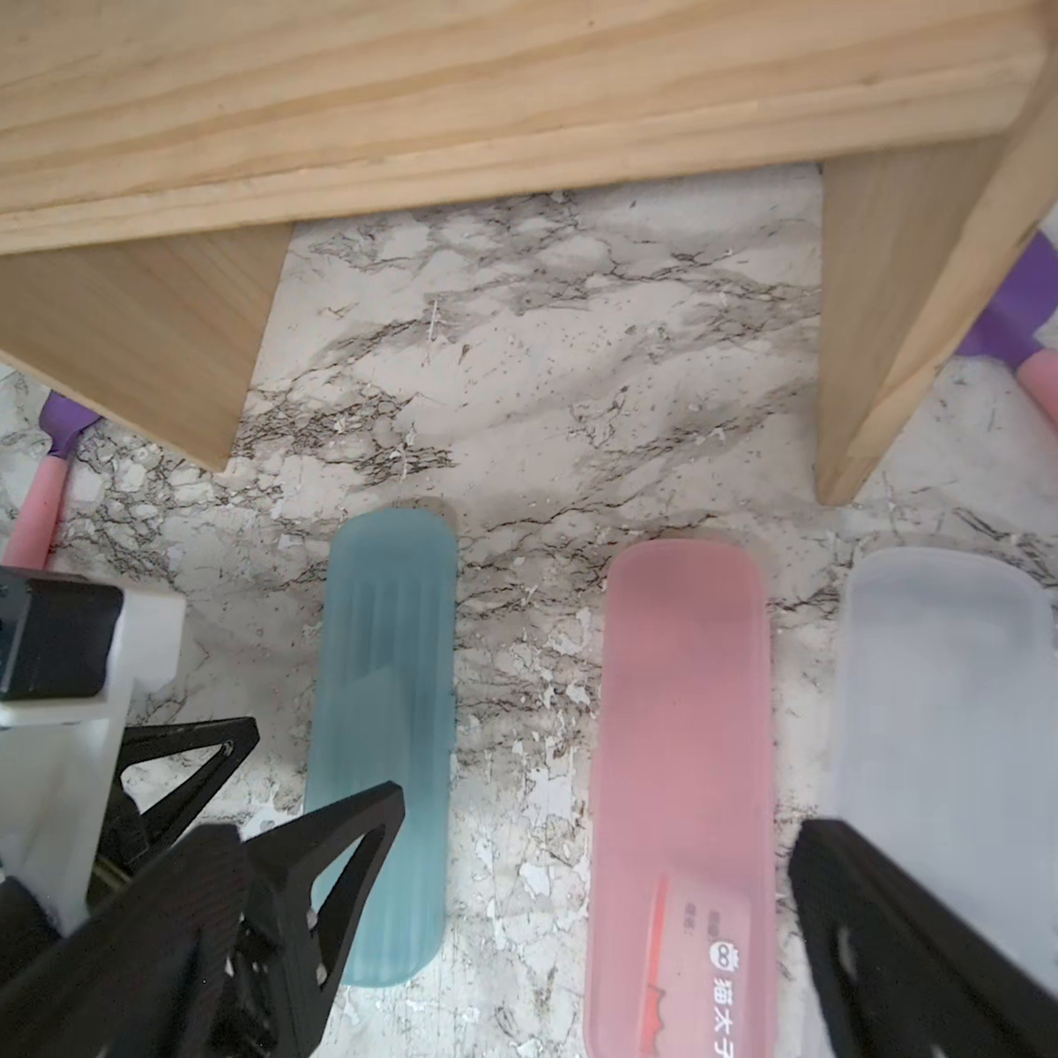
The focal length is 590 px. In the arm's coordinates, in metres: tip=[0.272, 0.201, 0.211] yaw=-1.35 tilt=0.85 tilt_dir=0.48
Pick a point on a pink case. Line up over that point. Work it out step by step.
Pink case: at (681, 964)
Going straight down, the gripper lands at: (622, 797)
Gap right in the picture ≈ 0.019 m
Gap up in the picture ≈ -0.060 m
Picture right, in the arm's axes = (cos(yaw), sin(yaw)) = (cos(-1.35), sin(-1.35)) = (0.219, -0.976)
Picture up, in the arm's axes = (-sin(yaw), cos(yaw)) = (0.976, 0.219)
Move = gap right * picture right + gap up * picture up = 0.019 * (0.219, -0.976) + (-0.060) * (0.976, 0.219) = (-0.054, -0.032) m
Goal = tip + move = (0.272, 0.201) + (-0.054, -0.032) = (0.218, 0.169) m
Distance to move = sqrt((-0.054)^2 + (-0.032)^2) = 0.063 m
Lined up before the move (within 0.02 m)? 0.063 >= 0.02, so no
